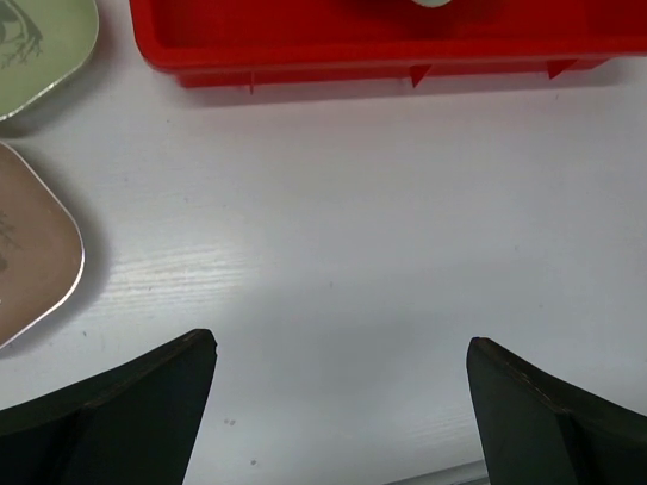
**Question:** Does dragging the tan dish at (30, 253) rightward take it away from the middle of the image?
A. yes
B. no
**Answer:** B. no

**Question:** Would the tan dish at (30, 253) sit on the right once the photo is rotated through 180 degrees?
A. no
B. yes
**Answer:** B. yes

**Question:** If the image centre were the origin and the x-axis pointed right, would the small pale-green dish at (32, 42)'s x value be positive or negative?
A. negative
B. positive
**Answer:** A. negative

